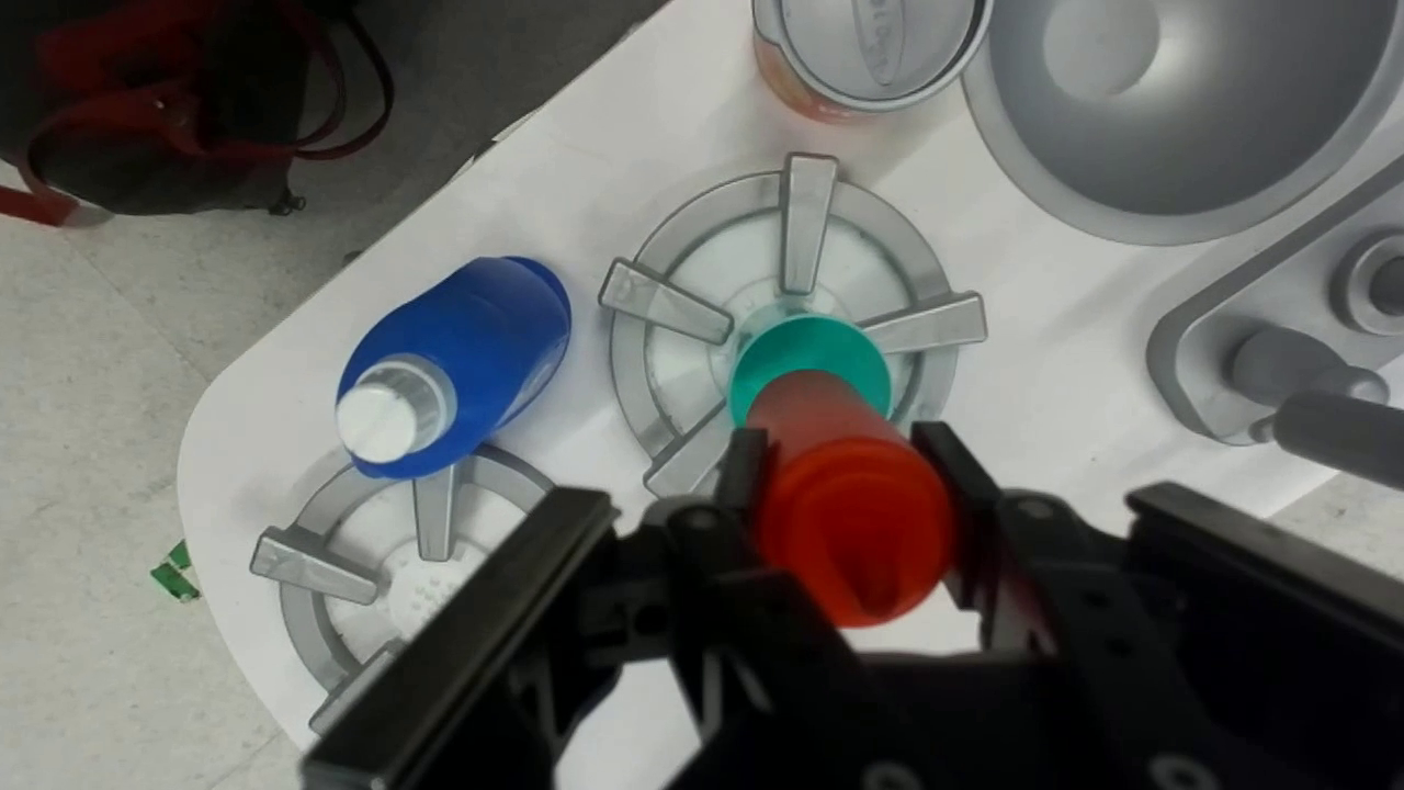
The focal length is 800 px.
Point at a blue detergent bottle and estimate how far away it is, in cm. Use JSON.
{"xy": [473, 351], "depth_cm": 21.8}
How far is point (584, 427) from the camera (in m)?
0.317
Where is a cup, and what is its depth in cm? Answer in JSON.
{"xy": [805, 345], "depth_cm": 22.9}
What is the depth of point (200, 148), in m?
0.506
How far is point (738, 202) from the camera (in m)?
0.290
